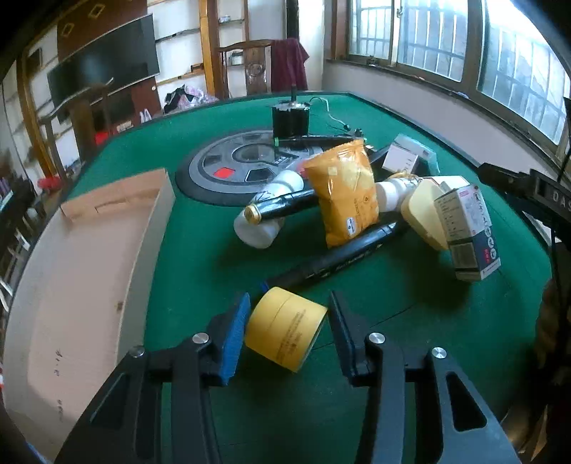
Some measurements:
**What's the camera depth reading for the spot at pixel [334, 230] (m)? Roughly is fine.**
I'd say 0.17 meters.

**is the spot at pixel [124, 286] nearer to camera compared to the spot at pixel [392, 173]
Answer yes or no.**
Yes

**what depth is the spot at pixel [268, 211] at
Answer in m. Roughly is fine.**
0.16 meters from the camera.

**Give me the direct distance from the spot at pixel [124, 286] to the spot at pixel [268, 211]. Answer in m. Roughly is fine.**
The distance is about 0.14 meters.

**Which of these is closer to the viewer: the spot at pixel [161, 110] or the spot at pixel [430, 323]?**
The spot at pixel [430, 323], by the look of it.

